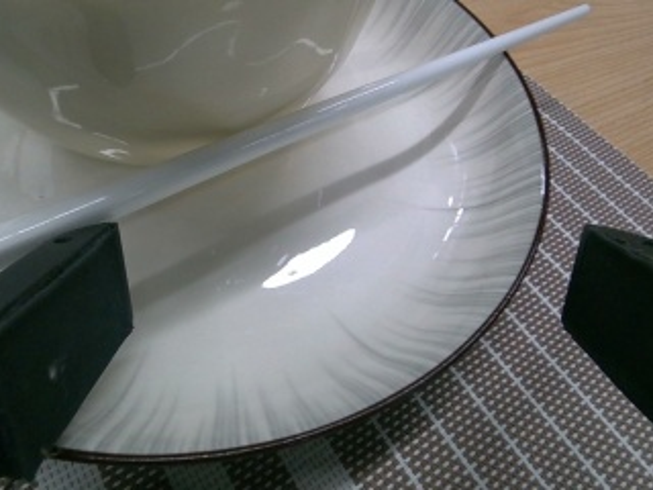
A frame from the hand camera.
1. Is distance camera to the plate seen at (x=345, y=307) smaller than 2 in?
No.
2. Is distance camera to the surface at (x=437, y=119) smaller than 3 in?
No.
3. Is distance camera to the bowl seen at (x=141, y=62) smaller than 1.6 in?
No.
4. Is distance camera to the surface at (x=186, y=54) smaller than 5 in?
Yes.
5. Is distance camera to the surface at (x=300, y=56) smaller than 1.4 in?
No.
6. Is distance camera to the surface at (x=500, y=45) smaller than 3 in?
No.
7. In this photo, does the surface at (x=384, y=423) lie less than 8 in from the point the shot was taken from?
Yes.
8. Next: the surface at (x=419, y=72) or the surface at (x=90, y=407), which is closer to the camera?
The surface at (x=90, y=407).
